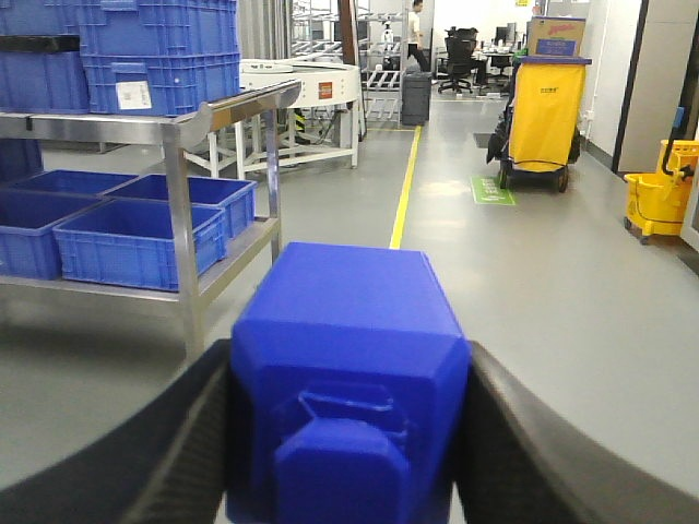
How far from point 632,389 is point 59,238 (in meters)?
1.885

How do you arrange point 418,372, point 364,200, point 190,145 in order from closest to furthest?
1. point 418,372
2. point 190,145
3. point 364,200

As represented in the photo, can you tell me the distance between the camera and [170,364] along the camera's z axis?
1908 mm

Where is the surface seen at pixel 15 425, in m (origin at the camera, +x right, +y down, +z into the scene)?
(-0.987, 0.531, 1.615)

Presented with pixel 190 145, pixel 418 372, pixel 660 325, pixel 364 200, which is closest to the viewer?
pixel 418 372

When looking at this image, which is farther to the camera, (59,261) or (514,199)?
(514,199)

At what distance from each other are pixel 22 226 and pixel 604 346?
219.2 centimetres

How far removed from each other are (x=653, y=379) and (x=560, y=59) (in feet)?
7.702

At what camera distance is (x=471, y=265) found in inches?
108.56

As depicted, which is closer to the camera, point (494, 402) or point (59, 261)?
point (494, 402)

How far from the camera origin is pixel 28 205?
193.9 centimetres

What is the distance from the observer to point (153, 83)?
1.499 metres

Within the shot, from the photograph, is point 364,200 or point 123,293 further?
point 364,200

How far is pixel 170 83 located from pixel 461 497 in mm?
1555

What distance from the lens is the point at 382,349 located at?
0.097m

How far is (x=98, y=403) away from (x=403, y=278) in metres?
1.842

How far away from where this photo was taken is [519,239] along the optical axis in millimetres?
3102

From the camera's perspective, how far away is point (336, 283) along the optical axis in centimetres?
12.1

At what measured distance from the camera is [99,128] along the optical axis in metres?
1.378

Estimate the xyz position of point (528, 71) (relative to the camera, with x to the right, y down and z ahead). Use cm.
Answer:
(117.2, -115.1, 360.8)

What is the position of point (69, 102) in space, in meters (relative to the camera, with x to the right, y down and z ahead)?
(-0.801, -0.410, 1.560)

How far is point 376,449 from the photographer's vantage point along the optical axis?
85mm

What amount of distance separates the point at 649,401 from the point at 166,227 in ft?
5.588
